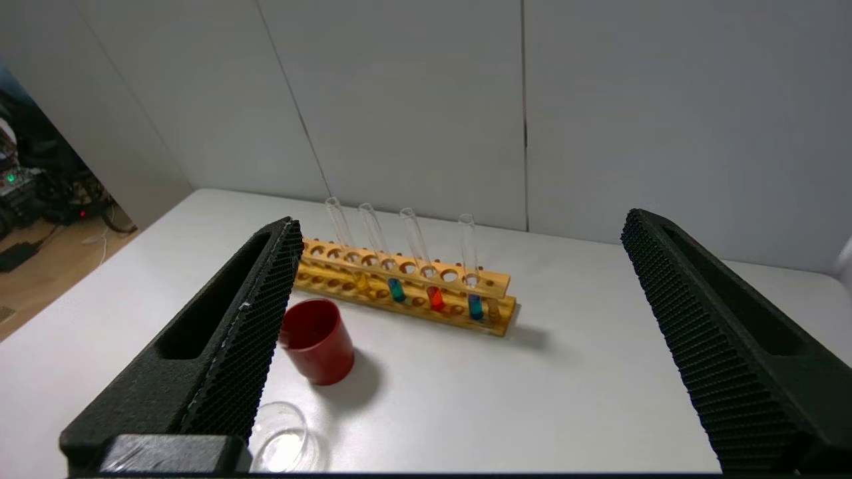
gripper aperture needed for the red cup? 71 millimetres
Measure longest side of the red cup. 111 millimetres
